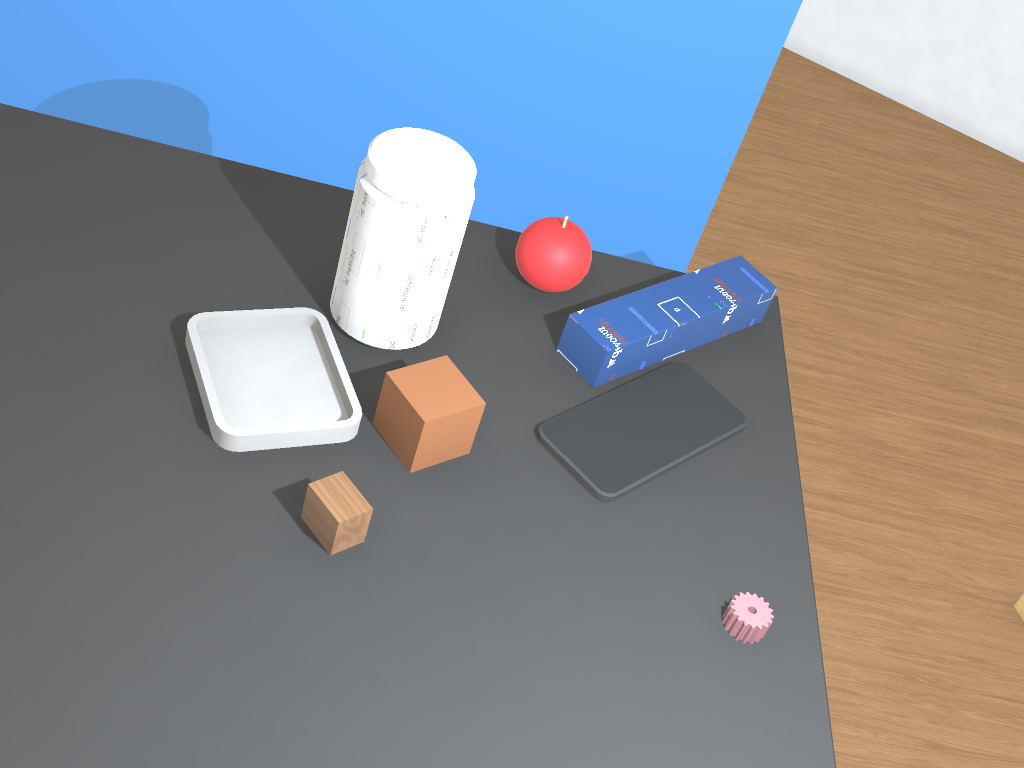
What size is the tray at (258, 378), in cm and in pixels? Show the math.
Physical size ≈ 10.2 cm
Edges: (197, 384), (346, 370)
Size in the image = √((346 - 197)² + (384 - 370)²) = 150 px
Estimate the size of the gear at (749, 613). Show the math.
Physical size ≈ 3.1 cm
Edges: (735, 638), (759, 598)
Size in the image = √((759 - 735)² + (638 - 598)²) = 47 px
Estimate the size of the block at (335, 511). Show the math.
Physical size ≈ 4.7 cm
Edges: (313, 482), (359, 542)
Size in the image = √((359 - 313)² + (542 - 482)²) = 76 px
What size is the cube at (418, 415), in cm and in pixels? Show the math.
Physical size ≈ 7.5 cm
Edges: (377, 429), (479, 395)
Size in the image = √((479 - 377)² + (429 - 395)²) = 108 px
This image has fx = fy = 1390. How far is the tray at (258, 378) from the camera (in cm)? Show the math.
Depth = focal length · physical size / size in the image = 1390 · 10.2 / 150 = 94.5 cm
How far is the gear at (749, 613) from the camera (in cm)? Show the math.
Depth = focal length · physical size / size in the image = 1390 · 3.1 / 47 = 91.7 cm
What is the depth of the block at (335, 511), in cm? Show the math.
Depth = focal length · physical size / size in the image = 1390 · 4.7 / 76 = 86.0 cm
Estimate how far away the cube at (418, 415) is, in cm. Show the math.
Depth = focal length · physical size / size in the image = 1390 · 7.5 / 108 = 96.5 cm
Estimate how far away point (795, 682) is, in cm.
87.9
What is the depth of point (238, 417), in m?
0.918
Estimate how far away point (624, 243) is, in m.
1.569
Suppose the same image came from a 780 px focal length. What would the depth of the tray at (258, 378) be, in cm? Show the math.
Depth = focal length · physical size / size in the image = 780 · 10.2 / 150 = 53.0 cm
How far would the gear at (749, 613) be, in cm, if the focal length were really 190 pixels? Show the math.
Depth = focal length · physical size / size in the image = 190 · 3.1 / 47 = 12.5 cm
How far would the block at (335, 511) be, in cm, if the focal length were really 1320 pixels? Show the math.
Depth = focal length · physical size / size in the image = 1320 · 4.7 / 76 = 81.6 cm
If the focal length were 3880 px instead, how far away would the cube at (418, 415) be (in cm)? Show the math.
Depth = focal length · physical size / size in the image = 3880 · 7.5 / 108 = 269.4 cm
